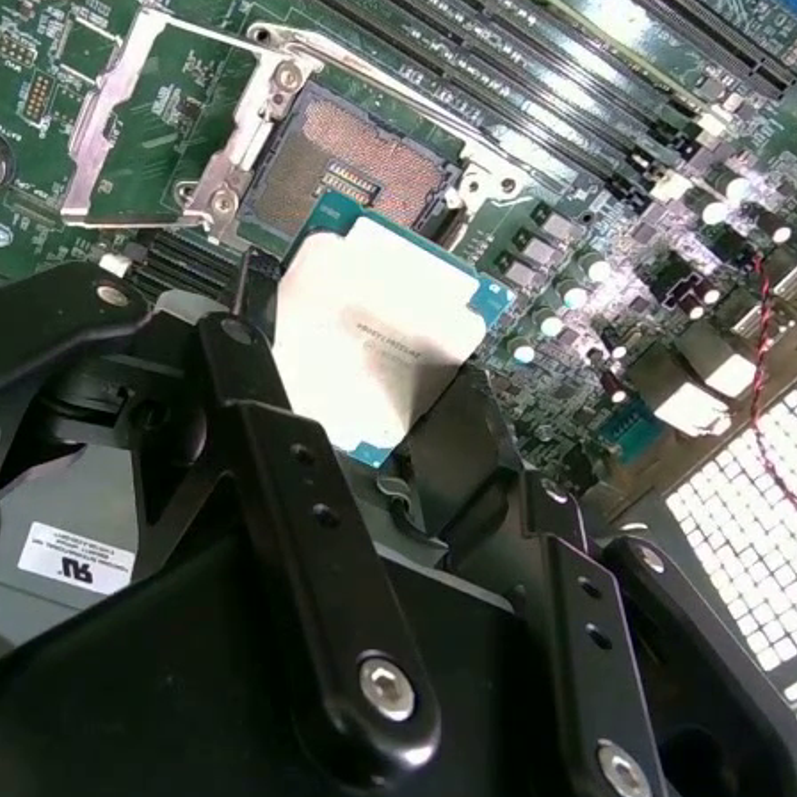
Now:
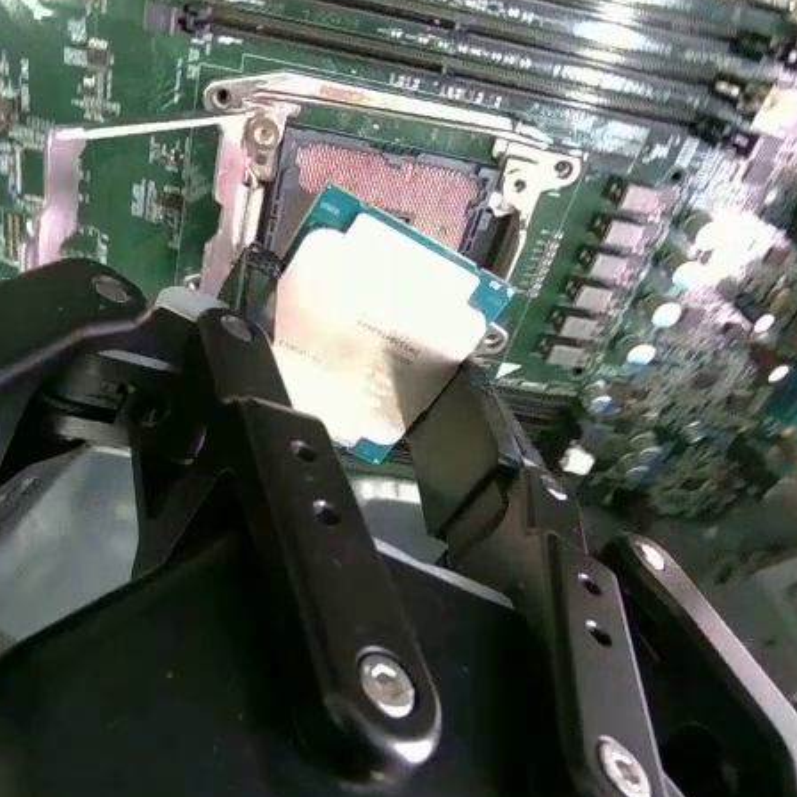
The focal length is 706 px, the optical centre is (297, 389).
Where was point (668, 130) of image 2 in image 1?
[591, 179]
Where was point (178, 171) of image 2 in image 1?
[205, 87]
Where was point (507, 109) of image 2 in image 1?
[481, 123]
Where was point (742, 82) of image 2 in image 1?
[651, 159]
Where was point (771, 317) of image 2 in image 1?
[624, 350]
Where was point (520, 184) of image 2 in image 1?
[474, 186]
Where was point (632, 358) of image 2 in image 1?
[516, 356]
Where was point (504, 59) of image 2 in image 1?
[490, 83]
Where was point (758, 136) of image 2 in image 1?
[652, 200]
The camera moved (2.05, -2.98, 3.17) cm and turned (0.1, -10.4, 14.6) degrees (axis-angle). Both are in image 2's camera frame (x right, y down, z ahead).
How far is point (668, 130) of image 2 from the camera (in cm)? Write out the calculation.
Same point in image 1: (591, 179)
Lens distortion: small
With the camera's turn undone = (591, 179) rotated by (-0.1, 10.4, -14.6) degrees = (682, 71)
Shift in y = 71 - 130 = -59 px
Pixels from centre = 71 - 389 = -318 px
Depth = (focal length × move down - pixels from centre × move ahead) / shift = (706 × (-2.98) - (-318) × 3.17) / (-59) = (-2103.88 - (-1008.06)) / (-59) = -1095.82 / (-59) = 18.6 cm
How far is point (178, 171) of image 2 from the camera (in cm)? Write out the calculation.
Same point in image 1: (205, 87)
Lens distortion: small
With the camera's turn undone = (205, 87) rotated by (-0.1, 10.4, -14.6) degrees = (261, 110)
Shift in x = 261 - 178 = 83 px
Pixels from centre = 261 - 297 = -36 px
Depth = (focal length × move right - pixels from centre × move ahead) / shift = (706 × 2.05 - (-36) × 3.17) / 83 = (1447.3 - (-114.12)) / 83 = 1561.42 / 83 = 18.8 cm
